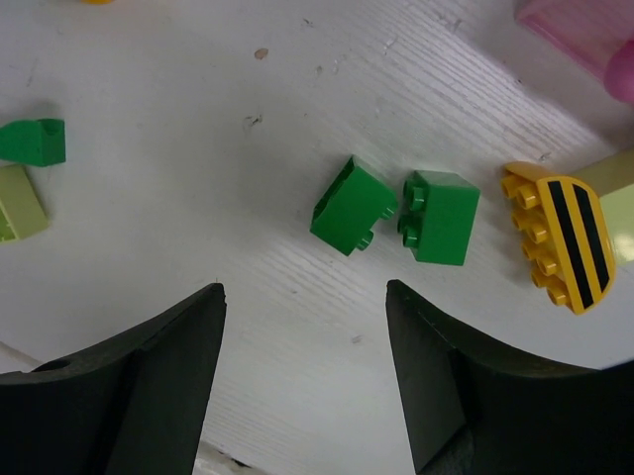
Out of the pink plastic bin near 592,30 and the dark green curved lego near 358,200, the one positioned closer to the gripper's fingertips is the dark green curved lego.
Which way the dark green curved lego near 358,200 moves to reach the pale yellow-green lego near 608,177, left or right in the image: right.
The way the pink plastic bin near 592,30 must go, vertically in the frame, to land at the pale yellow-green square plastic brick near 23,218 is down.
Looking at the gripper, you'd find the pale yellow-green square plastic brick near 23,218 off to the left in this shot.
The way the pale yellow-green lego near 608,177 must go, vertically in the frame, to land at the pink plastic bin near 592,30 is up.
